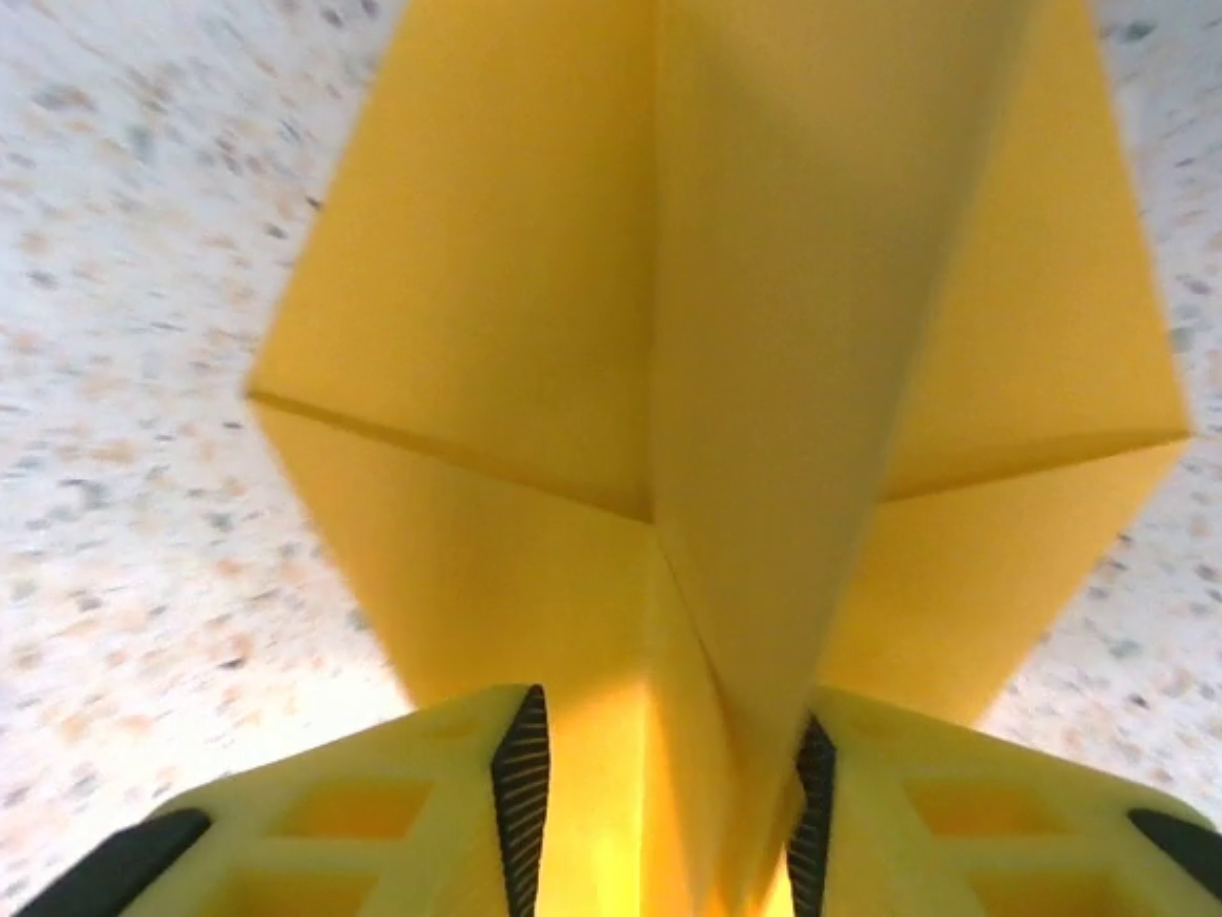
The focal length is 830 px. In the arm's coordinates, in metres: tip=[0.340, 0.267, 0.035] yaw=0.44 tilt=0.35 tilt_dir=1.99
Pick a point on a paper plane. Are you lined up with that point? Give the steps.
Paper plane: at (711, 223)
Going straight down, the gripper lands at: (662, 696)
Gap right in the picture ≈ 0.006 m
Gap up in the picture ≈ 0.056 m
Picture right, in the arm's axes = (cos(yaw), sin(yaw)) = (cos(0.44), sin(0.44)) = (0.905, 0.426)
Picture up, in the arm's axes = (-sin(yaw), cos(yaw)) = (-0.426, 0.905)
Move = gap right × picture right + gap up × picture up = 0.006 × (0.905, 0.426) + 0.056 × (-0.426, 0.905) = (-0.018, 0.053) m
New position = tip + move = (0.340, 0.267) + (-0.018, 0.053) = (0.322, 0.320) m
Length of the move = √((-0.018)² + 0.053²) = 0.056 m
Lined up (within 0.02 m)? 0.056 ≥ 0.02, so no
